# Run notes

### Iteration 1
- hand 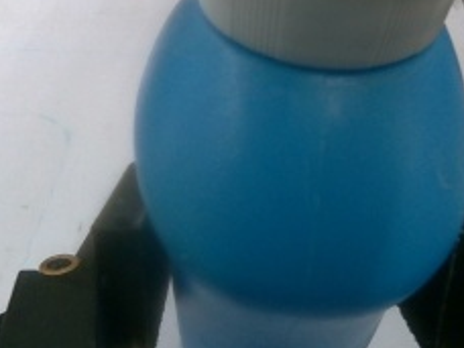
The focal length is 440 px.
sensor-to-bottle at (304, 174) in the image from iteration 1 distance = 2.1 inches

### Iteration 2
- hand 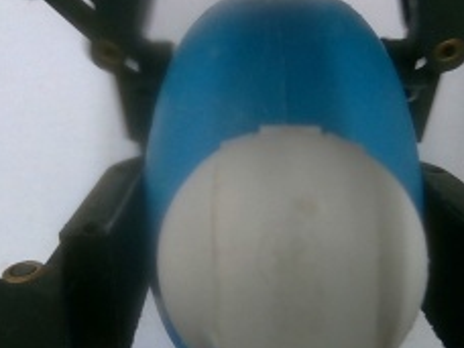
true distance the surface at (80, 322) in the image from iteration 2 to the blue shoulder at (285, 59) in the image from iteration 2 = 2.2 inches

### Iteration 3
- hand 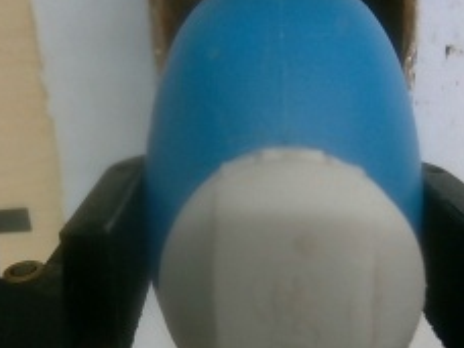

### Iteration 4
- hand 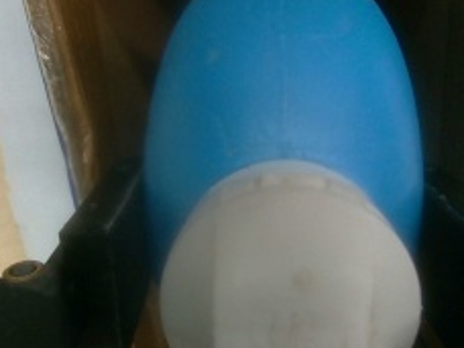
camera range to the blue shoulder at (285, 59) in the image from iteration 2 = 2.7 inches
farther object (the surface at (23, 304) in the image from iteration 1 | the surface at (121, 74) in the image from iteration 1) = The surface at (121, 74) in the image from iteration 1
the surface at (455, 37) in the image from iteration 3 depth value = 12.6 inches
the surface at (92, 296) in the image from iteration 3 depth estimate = 2.9 inches
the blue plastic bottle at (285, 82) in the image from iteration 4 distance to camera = 2.9 inches
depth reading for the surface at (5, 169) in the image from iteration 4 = 11.1 inches
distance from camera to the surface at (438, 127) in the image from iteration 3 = 13.2 inches
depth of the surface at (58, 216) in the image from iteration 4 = 11.3 inches
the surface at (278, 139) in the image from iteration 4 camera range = 2.8 inches
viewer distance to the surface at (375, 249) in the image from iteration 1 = 2.2 inches
